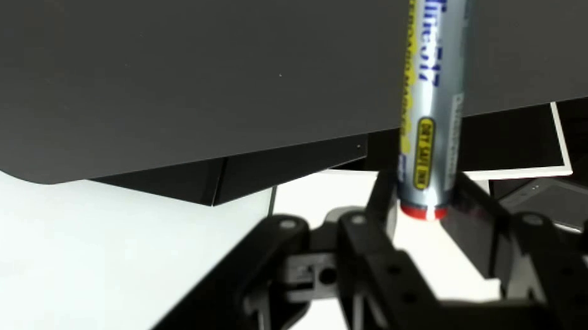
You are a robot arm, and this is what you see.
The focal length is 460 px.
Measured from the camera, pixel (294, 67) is 48.7 centimeters away.
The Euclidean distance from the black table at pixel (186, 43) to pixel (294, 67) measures 11.3 centimeters.
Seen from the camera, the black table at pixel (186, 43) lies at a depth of 48.2 centimeters.
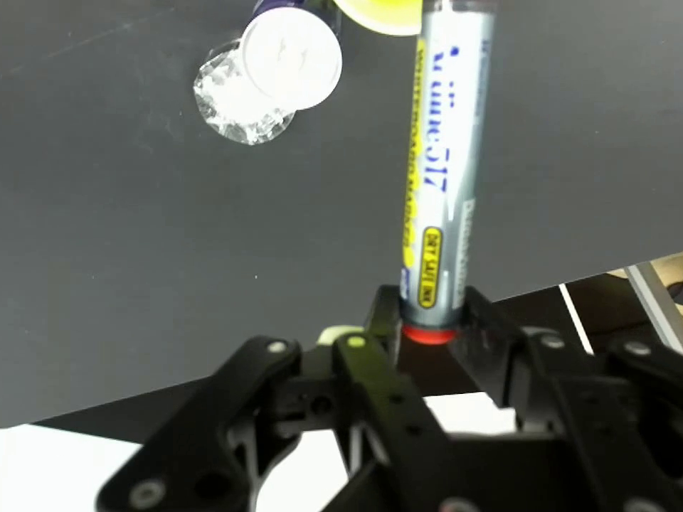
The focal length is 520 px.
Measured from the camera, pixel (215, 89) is 36.9 centimeters away.
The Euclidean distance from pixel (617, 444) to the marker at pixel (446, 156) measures 7.9 centimeters.
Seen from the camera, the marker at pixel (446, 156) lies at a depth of 13.6 centimeters.
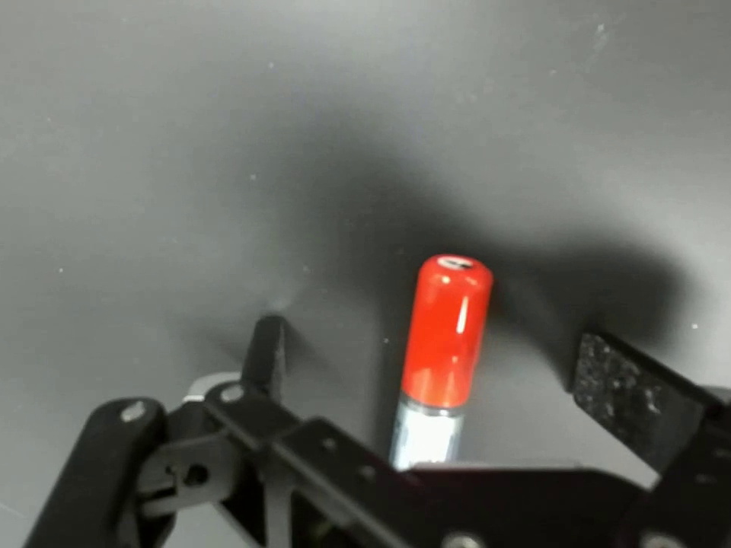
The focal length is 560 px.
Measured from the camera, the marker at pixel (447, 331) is 14.4 centimeters away.
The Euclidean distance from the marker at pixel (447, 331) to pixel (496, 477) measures 5.3 centimeters.
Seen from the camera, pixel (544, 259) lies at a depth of 15.2 centimeters.
